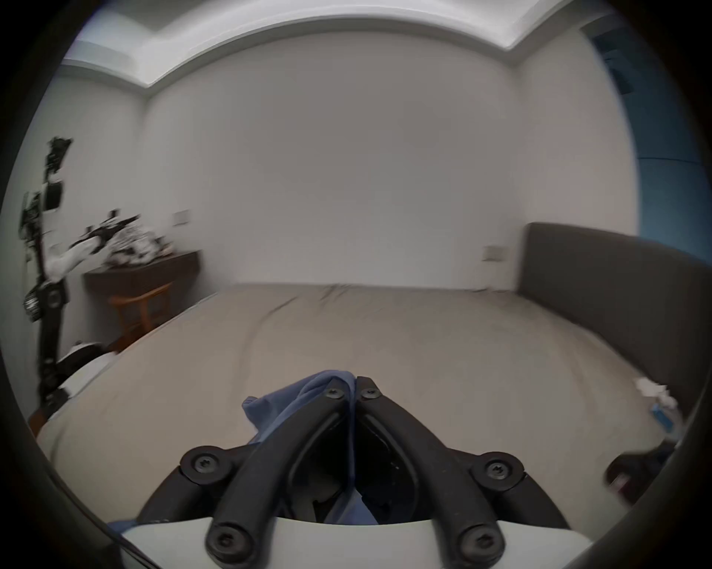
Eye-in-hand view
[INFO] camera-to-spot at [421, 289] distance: 125 centimeters.
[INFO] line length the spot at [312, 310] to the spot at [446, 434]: 73 centimeters.
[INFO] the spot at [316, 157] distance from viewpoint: 104 centimeters.
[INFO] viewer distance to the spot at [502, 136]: 95 centimeters.
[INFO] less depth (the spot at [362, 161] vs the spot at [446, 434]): The spot at [446, 434].
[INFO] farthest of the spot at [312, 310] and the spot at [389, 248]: The spot at [389, 248].
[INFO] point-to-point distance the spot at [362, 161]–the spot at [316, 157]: 26 centimeters.
